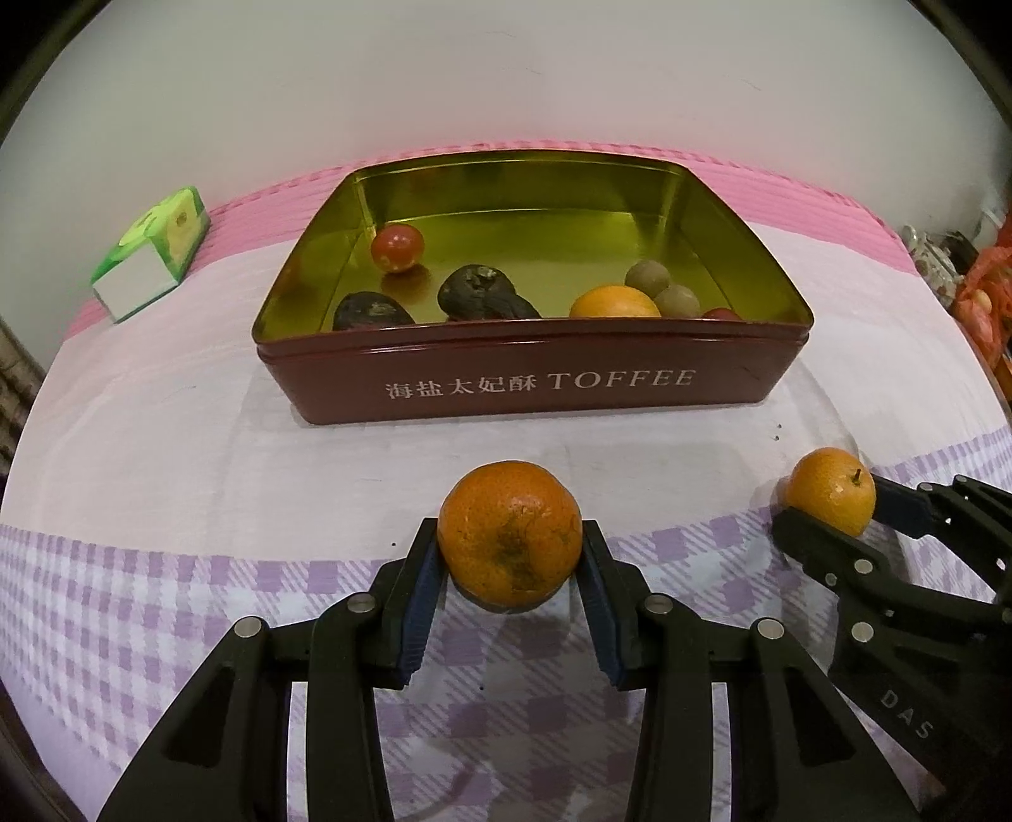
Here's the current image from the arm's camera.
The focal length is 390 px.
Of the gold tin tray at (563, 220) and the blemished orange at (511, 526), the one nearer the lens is the blemished orange.
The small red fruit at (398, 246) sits 8 in from the camera.
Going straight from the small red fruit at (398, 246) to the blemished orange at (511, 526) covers 7 in.
